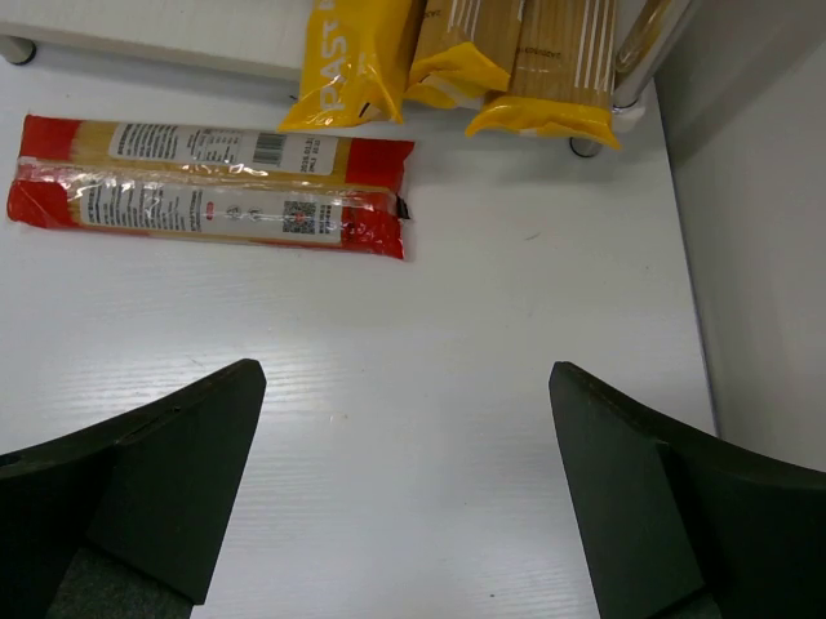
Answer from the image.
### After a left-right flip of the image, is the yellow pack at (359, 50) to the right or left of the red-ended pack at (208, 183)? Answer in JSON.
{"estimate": "left"}

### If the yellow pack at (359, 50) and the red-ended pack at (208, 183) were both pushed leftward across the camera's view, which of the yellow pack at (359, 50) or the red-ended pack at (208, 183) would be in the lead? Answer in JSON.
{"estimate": "the red-ended pack"}

